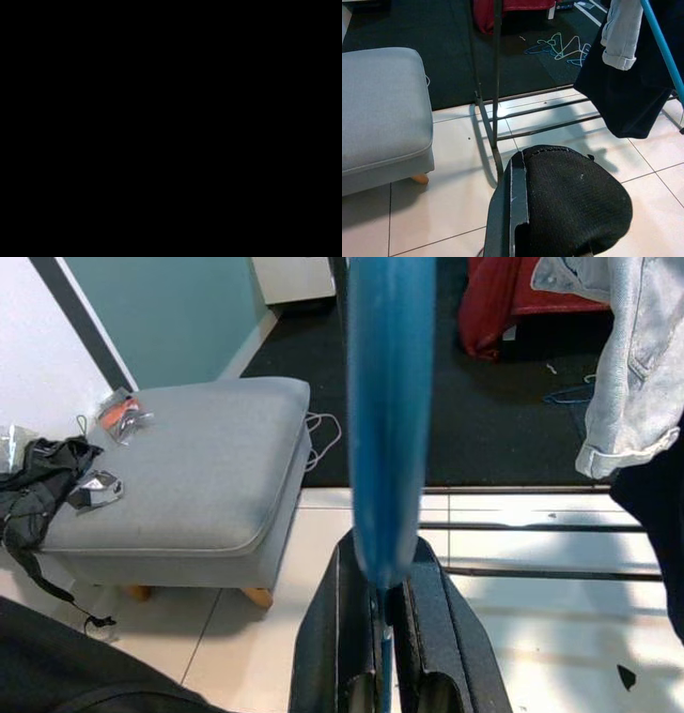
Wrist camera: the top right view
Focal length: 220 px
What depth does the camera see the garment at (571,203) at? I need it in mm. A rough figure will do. 78 mm.
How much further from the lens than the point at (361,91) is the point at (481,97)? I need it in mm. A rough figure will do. 354 mm.
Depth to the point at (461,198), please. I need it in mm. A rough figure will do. 875 mm.
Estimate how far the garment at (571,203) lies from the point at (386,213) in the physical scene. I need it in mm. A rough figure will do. 952 mm.
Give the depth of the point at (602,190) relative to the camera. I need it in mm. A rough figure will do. 87 mm.
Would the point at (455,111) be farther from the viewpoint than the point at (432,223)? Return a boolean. True
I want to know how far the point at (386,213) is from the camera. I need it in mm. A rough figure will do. 825 mm.
